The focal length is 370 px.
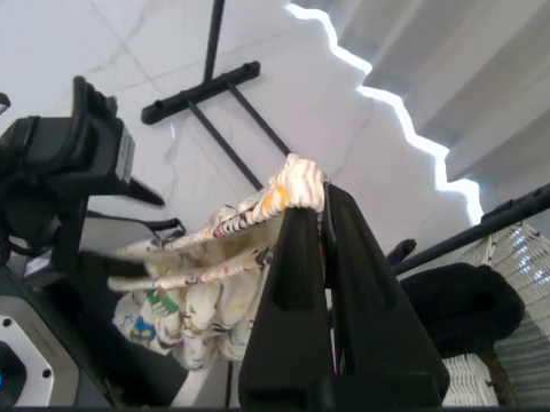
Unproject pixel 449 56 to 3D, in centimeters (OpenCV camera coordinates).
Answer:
(53.1, -45.6, 110.5)

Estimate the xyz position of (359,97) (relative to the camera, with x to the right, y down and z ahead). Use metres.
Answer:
(0.290, -0.376, 1.276)

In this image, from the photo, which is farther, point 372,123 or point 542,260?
point 372,123

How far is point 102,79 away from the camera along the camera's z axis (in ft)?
3.406

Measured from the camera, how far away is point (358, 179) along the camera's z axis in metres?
1.145

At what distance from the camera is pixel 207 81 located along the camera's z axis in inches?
41.91

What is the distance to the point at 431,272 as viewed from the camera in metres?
0.592

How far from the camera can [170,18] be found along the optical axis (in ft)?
3.904

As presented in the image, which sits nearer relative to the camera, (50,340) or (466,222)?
(50,340)

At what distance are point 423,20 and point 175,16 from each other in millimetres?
773

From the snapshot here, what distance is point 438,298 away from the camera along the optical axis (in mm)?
526

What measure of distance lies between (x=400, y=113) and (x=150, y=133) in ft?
2.755

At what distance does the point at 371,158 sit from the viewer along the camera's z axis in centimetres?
119.1

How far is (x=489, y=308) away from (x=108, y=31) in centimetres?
119.7

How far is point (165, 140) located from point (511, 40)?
3.124 ft

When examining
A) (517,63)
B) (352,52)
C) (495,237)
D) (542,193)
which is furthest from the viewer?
(352,52)

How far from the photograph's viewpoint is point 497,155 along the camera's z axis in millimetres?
1093

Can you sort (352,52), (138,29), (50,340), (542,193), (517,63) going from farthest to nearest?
(352,52)
(138,29)
(517,63)
(542,193)
(50,340)

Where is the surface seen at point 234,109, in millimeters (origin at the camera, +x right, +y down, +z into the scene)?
(-124, -292, 1120)

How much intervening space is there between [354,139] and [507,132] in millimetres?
441

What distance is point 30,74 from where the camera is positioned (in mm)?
973

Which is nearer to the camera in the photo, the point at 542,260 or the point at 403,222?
the point at 542,260

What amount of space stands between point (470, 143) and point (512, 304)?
2.714 ft
